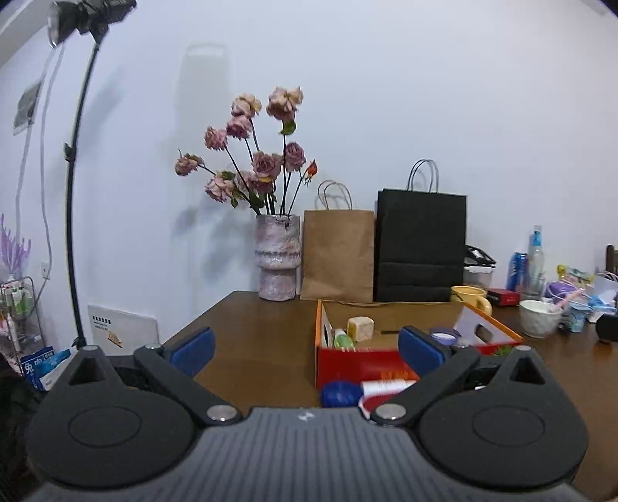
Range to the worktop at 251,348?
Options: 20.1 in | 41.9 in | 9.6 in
20.1 in
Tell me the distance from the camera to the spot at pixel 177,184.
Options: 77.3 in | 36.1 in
36.1 in
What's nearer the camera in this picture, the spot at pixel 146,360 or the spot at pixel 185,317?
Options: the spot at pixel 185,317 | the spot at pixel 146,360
the spot at pixel 146,360
